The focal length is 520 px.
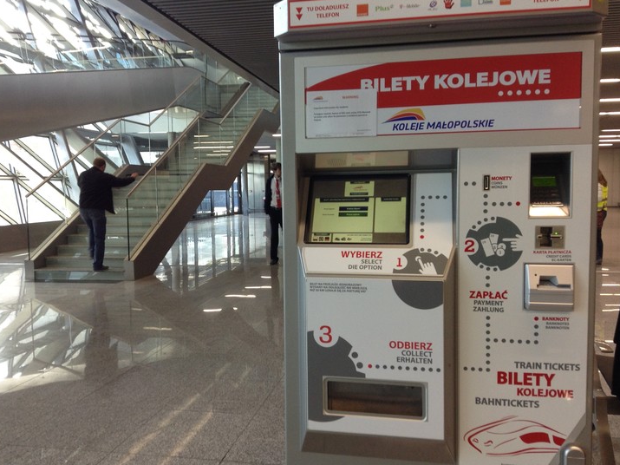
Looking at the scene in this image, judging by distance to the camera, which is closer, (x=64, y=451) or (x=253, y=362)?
(x=64, y=451)

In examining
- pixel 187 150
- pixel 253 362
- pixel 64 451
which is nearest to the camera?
pixel 64 451

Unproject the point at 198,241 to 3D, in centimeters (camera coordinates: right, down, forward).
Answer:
(-287, 23, 1331)

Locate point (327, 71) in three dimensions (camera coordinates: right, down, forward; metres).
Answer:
(0.07, -0.64, 2.07)

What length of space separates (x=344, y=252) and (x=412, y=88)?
70 centimetres

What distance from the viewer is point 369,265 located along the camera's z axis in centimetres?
207

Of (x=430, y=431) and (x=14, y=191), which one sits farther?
(x=14, y=191)

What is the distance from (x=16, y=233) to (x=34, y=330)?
7.81 metres

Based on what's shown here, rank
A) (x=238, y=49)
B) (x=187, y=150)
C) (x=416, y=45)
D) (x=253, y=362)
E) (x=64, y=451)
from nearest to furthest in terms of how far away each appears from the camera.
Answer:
(x=416, y=45) < (x=64, y=451) < (x=253, y=362) < (x=238, y=49) < (x=187, y=150)

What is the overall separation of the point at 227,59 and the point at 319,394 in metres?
7.78

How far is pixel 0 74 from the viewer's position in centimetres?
1026

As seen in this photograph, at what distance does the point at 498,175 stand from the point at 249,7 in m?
5.17

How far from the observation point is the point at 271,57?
8.63m

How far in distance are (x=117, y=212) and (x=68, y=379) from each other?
5.43 m

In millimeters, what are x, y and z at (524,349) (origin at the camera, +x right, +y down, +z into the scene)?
(830, 452, 2017)

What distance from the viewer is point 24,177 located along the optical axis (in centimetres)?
1323

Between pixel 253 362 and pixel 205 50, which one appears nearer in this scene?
pixel 253 362

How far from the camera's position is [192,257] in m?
10.2

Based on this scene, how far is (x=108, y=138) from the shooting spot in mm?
10338

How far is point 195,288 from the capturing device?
6958 millimetres

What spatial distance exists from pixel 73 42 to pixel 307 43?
1444cm

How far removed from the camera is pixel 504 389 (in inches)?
80.5

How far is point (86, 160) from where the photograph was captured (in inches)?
390
